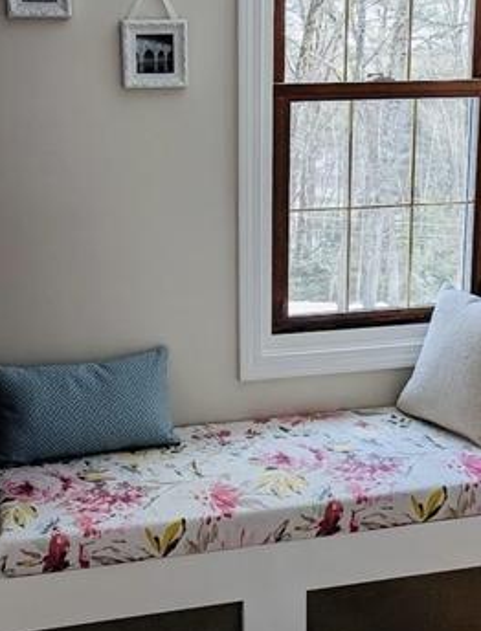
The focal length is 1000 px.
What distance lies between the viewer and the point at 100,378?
8.20 ft

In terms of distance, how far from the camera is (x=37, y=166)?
2.47m

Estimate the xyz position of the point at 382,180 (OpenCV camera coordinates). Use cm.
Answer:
(40, -38, 281)

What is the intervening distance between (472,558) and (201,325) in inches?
35.7

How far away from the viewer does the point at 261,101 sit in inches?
103

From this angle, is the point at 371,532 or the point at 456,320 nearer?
the point at 371,532

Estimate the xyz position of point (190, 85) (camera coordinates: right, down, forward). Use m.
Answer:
(-0.13, -0.59, 2.54)

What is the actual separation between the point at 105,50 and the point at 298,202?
0.68 metres

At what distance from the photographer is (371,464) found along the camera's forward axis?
2.44 m

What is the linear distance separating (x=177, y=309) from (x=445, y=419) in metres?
0.77

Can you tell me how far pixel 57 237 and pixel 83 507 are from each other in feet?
2.31

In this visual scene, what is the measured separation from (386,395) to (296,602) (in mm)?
811

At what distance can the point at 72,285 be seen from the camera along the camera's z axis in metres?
2.57

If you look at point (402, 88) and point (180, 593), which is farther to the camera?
point (402, 88)

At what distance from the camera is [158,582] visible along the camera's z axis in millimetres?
2179

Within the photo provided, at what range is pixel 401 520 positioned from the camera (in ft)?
7.60

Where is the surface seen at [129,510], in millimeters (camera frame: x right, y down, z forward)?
(-243, 426, 2200)

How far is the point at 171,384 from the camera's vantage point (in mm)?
2713

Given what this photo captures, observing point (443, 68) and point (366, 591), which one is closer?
point (366, 591)

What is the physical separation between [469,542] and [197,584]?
658mm
